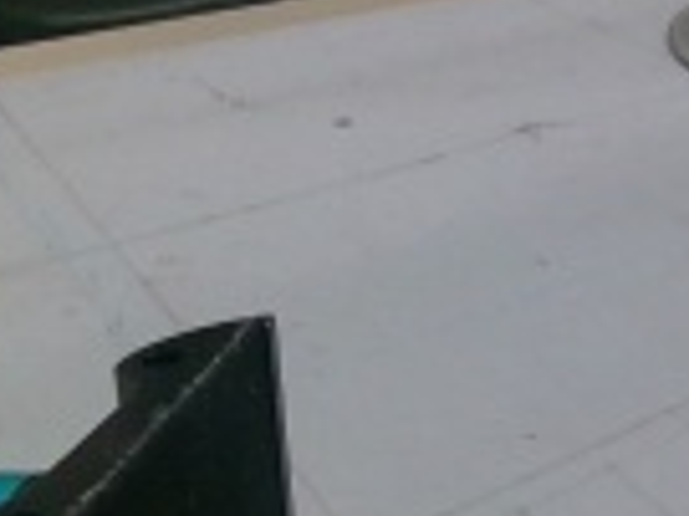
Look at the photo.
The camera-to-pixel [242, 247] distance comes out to 11.1 inches.
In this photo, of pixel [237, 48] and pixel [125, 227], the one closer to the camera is pixel [125, 227].
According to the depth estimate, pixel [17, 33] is 46.4 inches from the camera.
